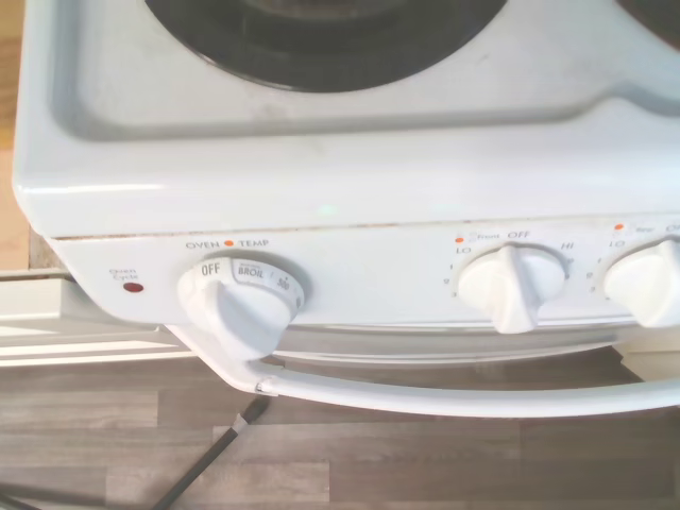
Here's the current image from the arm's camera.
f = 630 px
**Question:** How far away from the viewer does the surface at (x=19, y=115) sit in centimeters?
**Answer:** 27.0

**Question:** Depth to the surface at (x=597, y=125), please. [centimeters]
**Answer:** 25.7

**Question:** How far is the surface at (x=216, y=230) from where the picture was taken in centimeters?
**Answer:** 28.2

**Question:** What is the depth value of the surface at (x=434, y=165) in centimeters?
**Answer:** 25.9

